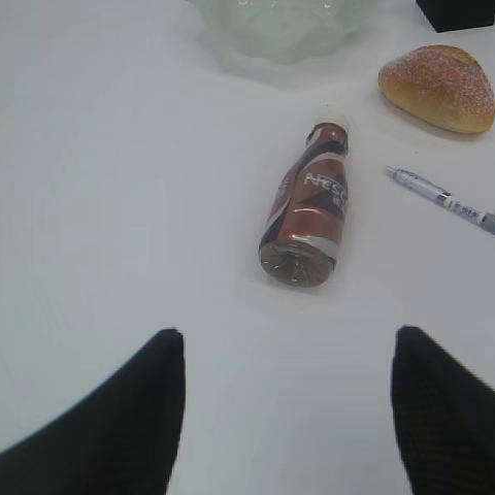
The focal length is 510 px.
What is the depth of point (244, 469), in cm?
32.0
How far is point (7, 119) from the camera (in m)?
0.511
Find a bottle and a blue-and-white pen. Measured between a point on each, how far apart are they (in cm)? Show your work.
Bottle: at (300, 242), depth ≈ 35.2 cm
Blue-and-white pen: at (424, 188), depth ≈ 44.4 cm
Gap in the image plane ≈ 12.1 cm
Depth gap = 44.4 - 35.2 = 9.2 cm
Straight-line distance = √(gap in the image plane² + depth gap²) = √(12.1² + 9.2²) = 15.2 cm
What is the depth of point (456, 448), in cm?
8.2
